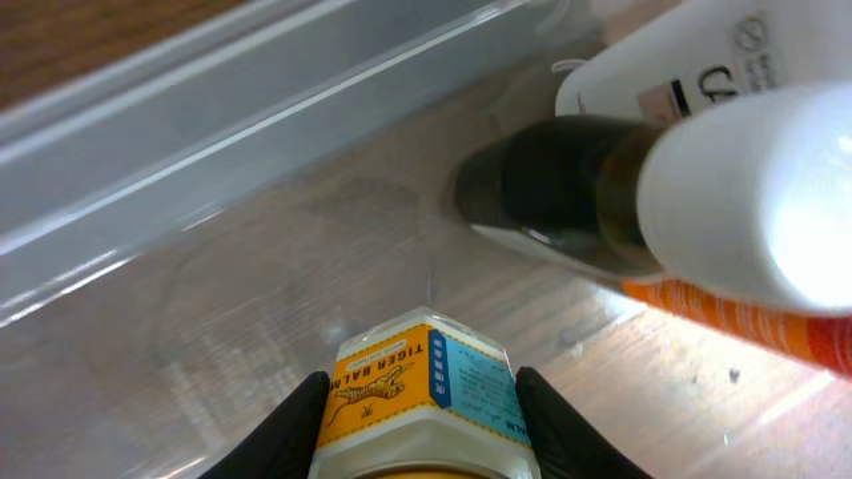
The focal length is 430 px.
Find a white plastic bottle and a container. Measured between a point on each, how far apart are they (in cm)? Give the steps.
White plastic bottle: at (723, 51), depth: about 8.9 cm
Container: at (421, 418), depth: about 6.9 cm
Gap in the image plane: about 9.3 cm
Depth gap = 8.9 - 6.9 = 2.0 cm
Distance = sqrt(gap in the image plane^2 + depth gap^2) = sqrt(9.3^2 + 2.0^2) = 9.5 cm
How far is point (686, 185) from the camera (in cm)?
6.2
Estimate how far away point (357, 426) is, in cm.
7.3
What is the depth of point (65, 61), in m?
0.14
